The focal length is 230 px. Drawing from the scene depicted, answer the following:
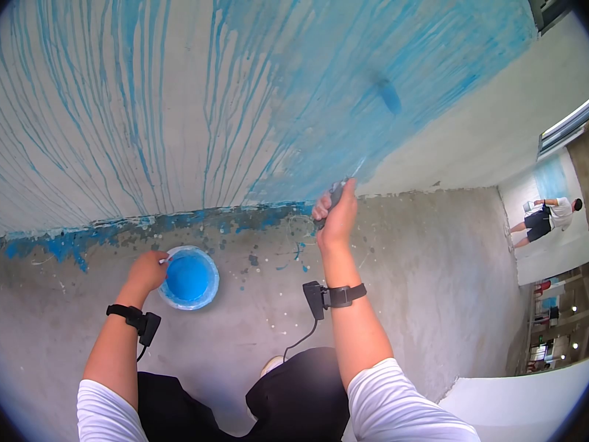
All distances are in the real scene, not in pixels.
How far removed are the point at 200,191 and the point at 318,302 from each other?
17.27 inches

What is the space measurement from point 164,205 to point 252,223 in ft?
1.064

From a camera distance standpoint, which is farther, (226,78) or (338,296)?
(338,296)

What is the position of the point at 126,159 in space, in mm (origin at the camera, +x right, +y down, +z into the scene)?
(-331, -118, 347)

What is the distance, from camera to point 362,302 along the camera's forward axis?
1.191 feet

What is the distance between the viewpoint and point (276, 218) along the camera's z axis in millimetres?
883

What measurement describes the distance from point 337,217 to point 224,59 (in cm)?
29.7

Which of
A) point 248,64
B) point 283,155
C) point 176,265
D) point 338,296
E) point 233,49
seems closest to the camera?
point 233,49

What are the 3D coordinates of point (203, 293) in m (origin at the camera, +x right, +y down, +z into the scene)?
(-0.272, 0.220, 0.619)

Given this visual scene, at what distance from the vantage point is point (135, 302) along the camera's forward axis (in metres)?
0.306

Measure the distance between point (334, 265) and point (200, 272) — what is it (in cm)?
46.2

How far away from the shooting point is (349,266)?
1.248ft

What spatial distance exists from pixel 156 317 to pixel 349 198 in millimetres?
425

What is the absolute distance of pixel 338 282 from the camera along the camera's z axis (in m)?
0.377

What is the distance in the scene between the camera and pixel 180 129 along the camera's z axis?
0.335 meters

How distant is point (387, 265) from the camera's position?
1.066 m

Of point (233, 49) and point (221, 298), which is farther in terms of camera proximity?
point (221, 298)

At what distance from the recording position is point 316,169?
680mm

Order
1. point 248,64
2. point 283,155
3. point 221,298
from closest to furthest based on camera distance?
point 248,64
point 283,155
point 221,298

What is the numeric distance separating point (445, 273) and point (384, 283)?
28.82 inches

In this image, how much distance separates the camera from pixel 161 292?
51.5cm

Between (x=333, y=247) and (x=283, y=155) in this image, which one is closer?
(x=333, y=247)

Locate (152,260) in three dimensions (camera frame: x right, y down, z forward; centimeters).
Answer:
(-29.3, 8.5, 40.0)
